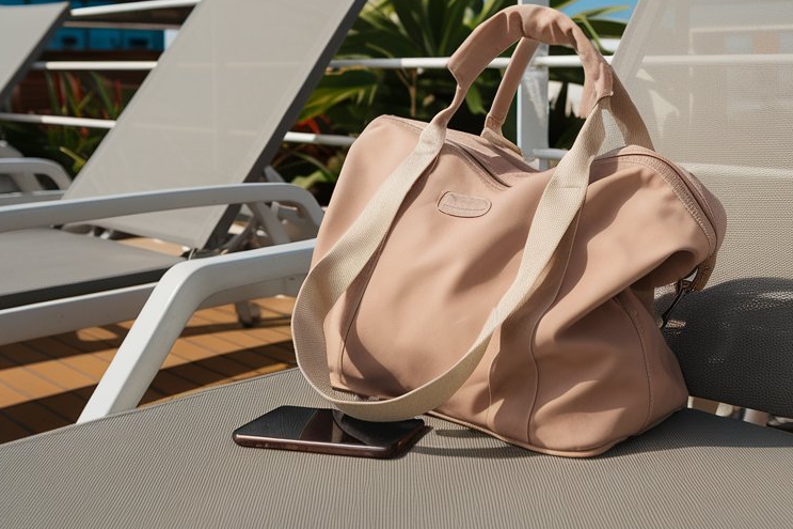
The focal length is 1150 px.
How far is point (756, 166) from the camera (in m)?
1.186
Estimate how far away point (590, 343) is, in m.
0.941
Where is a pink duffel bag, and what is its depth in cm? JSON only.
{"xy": [504, 266], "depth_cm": 99.4}
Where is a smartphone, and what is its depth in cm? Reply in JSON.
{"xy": [329, 433], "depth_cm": 97.5}
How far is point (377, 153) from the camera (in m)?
1.124
